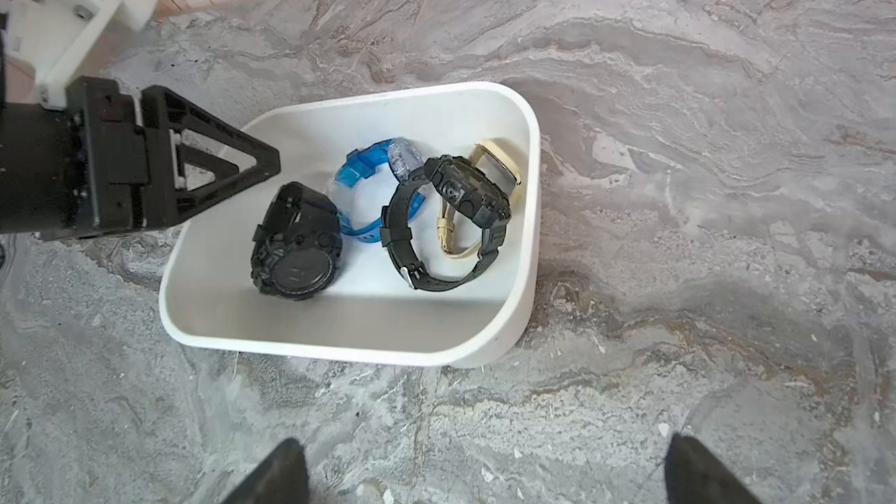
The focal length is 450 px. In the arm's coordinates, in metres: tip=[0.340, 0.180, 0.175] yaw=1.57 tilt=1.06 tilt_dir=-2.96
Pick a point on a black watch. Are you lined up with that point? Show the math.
Black watch: at (297, 251)
Where the gripper would land if it went straight down: (596, 494)
Error right in the image ≈ -0.169 m
Error up in the image ≈ 0.126 m
Image right, in the arm's axes = (cos(yaw), sin(yaw)) = (cos(1.57), sin(1.57)) = (0.001, 1.000)
Image up, in the arm's axes = (-sin(yaw), cos(yaw)) = (-1.000, 0.001)
Move = error right * image right + error up * image up = -0.169 * (0.001, 1.000) + 0.126 * (-1.000, 0.001) = (-0.126, -0.169) m
New position = tip + move = (0.340, 0.180) + (-0.126, -0.169) = (0.214, 0.011) m
Length of the move = sqrt((-0.126)^2 + (-0.169)^2) = 0.211 m
Lined up (within 0.02 m)? 0.211 >= 0.02, so no
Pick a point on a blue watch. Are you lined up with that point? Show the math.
Blue watch: at (356, 174)
Where the gripper would land if it went straight down: (596, 494)
Error right in the image ≈ -0.155 m
Error up in the image ≈ 0.199 m
Image right, in the arm's axes = (cos(yaw), sin(yaw)) = (cos(1.57), sin(1.57)) = (0.001, 1.000)
Image up, in the arm's axes = (-sin(yaw), cos(yaw)) = (-1.000, 0.001)
Move = error right * image right + error up * image up = -0.155 * (0.001, 1.000) + 0.199 * (-1.000, 0.001) = (-0.199, -0.155) m
New position = tip + move = (0.340, 0.180) + (-0.199, -0.155) = (0.141, 0.025) m
Length of the move = sqrt((-0.199)^2 + (-0.155)^2) = 0.252 m
Lined up (within 0.02 m)? 0.252 >= 0.02, so no
